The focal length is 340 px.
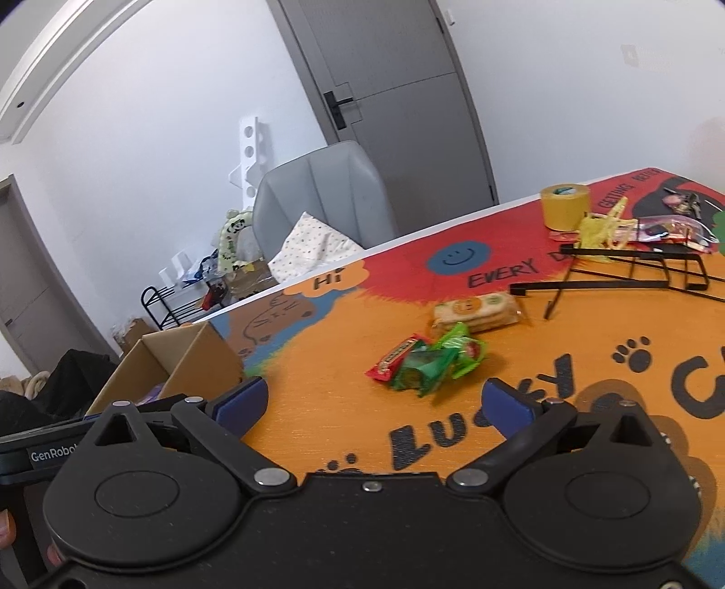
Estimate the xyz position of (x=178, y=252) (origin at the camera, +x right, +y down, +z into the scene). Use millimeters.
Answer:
(-1331, -318, 2053)

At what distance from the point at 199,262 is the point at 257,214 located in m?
1.205

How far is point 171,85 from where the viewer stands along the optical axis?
148.1 centimetres

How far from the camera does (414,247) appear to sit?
556 mm

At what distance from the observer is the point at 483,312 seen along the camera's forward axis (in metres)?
0.328

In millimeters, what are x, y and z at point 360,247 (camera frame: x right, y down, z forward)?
(-38, -163, 1075)

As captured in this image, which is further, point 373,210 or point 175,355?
point 373,210

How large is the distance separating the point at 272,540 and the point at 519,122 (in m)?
1.585

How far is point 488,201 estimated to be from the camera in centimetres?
200.8

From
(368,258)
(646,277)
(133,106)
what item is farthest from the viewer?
(133,106)

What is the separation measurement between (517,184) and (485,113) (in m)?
0.443

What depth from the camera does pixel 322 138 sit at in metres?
1.773

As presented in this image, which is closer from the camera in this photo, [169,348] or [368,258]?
[169,348]

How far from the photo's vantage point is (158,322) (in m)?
2.280

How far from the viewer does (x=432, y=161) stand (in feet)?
6.137

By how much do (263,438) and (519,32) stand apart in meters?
1.369

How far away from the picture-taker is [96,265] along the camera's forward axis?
2029 mm

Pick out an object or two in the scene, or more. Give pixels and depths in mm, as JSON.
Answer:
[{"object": "box", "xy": [190, 358], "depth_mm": 315}, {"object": "red bar", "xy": [394, 360], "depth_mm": 325}, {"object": "green candies", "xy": [435, 365], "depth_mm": 284}, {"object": "cracker pack", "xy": [476, 311], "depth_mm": 333}]
